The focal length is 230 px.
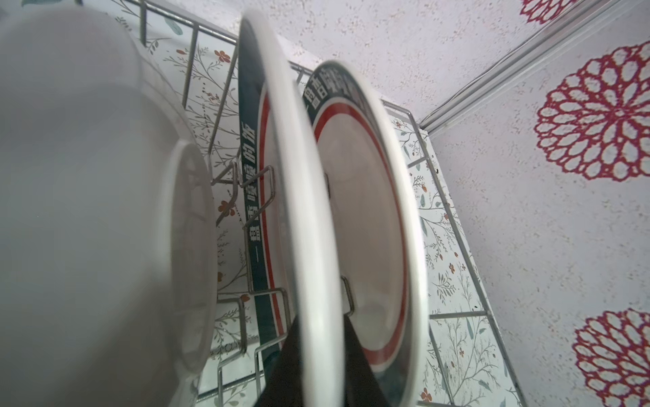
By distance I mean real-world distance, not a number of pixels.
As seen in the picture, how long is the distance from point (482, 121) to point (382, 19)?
34.1 centimetres

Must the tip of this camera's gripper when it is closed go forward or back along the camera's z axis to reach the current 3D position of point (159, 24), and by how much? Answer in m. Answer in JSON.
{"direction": "forward", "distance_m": 0.162}

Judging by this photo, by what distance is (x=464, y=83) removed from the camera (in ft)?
1.751

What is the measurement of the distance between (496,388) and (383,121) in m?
0.495

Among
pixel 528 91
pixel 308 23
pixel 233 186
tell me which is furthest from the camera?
pixel 528 91

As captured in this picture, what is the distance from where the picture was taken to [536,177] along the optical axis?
0.452 metres

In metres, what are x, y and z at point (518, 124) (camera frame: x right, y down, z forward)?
(0.418, -0.146, 0.482)

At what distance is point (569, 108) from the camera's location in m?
0.422

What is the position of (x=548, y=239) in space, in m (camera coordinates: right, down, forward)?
(0.431, 0.073, 0.432)

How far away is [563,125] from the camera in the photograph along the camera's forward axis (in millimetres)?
427

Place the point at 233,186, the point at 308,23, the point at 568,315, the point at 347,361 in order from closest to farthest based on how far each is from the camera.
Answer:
the point at 347,361 < the point at 233,186 < the point at 308,23 < the point at 568,315

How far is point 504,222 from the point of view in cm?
48.8

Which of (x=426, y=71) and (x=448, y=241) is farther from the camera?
(x=426, y=71)

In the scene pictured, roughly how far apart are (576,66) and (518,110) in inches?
3.84

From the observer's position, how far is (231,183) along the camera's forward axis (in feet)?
0.769

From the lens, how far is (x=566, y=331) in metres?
0.403

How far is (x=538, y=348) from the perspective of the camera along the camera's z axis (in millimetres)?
429

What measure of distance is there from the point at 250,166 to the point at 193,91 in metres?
0.144

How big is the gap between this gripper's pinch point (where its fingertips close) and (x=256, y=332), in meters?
0.132

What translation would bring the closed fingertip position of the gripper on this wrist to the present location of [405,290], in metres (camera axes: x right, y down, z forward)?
(0.027, -0.024, -0.023)

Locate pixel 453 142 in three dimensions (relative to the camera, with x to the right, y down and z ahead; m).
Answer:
(0.340, -0.136, 0.589)

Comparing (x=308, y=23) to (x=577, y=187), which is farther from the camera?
(x=577, y=187)

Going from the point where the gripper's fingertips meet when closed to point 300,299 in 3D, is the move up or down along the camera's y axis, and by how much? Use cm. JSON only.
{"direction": "up", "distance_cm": 2.5}

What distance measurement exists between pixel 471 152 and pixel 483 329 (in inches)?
14.35

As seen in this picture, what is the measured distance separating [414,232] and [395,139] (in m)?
0.028

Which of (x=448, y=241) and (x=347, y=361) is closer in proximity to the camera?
(x=347, y=361)

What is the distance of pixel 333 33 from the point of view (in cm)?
38.1
